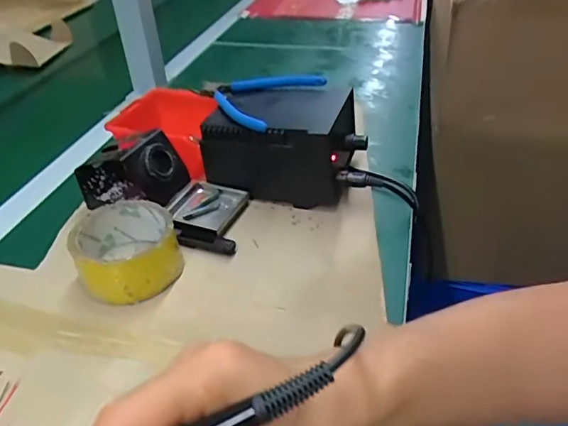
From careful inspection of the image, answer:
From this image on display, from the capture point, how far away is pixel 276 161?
0.49m

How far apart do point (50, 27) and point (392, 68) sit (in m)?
0.67

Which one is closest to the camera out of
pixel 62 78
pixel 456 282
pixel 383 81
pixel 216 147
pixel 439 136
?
pixel 216 147

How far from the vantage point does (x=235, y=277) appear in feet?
1.43

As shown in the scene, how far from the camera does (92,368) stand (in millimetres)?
366

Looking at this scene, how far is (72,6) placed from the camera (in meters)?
1.12

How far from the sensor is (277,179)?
50.0cm

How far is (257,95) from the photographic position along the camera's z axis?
1.782 feet

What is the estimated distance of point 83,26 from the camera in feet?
3.85

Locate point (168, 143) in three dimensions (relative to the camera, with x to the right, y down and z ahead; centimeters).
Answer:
(-11.6, -7.0, 50.2)

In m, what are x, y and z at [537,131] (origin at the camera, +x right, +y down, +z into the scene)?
(0.451, -0.144, 0.890)

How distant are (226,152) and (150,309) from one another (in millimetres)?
172

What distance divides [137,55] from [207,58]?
20.6 cm

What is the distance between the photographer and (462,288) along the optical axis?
106.0 cm

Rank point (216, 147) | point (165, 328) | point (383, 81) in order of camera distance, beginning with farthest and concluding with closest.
1. point (383, 81)
2. point (216, 147)
3. point (165, 328)

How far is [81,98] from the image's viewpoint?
48.78 inches

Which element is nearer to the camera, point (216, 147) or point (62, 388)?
point (62, 388)

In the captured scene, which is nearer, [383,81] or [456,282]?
[383,81]

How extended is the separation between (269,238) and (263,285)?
0.06 meters

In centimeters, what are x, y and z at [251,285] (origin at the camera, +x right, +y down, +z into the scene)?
(-2.8, 6.1, 42.8)

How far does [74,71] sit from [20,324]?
94.5cm

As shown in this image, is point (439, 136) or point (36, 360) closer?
point (36, 360)

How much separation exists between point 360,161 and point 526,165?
0.56m
